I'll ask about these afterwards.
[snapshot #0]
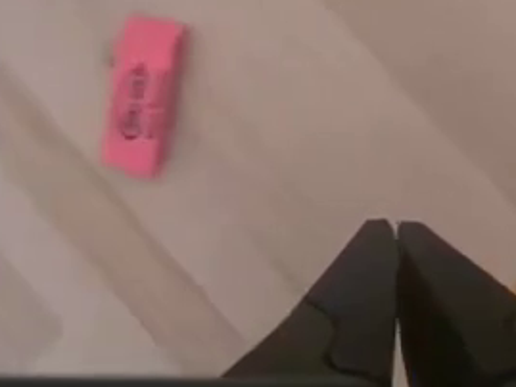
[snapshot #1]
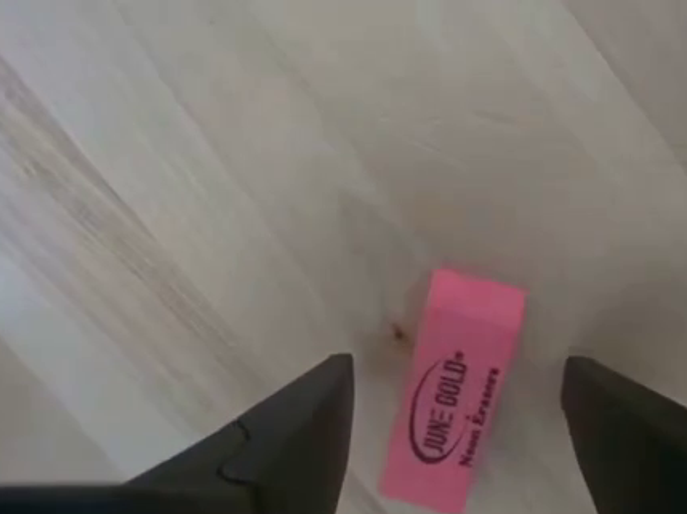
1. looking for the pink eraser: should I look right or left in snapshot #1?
right
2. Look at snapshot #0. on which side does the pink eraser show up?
left
